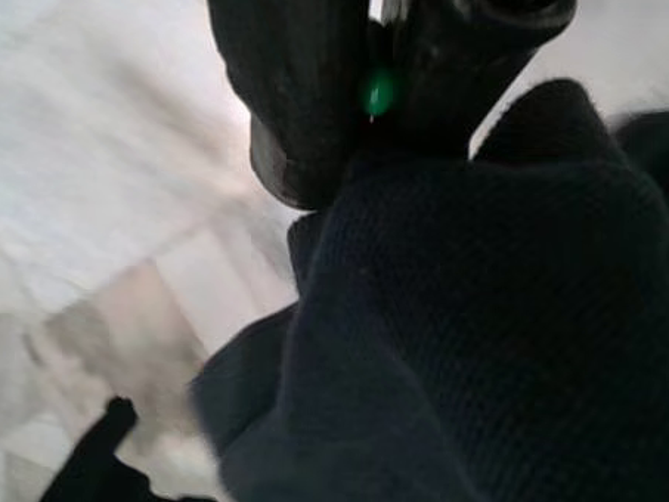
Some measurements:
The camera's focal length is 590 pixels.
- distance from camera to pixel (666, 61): 61.6 centimetres
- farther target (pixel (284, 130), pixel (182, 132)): pixel (182, 132)
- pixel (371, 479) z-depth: 8.7 centimetres
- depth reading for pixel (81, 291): 83.7 centimetres
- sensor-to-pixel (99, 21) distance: 66.3 centimetres
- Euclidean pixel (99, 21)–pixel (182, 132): 15.0 centimetres
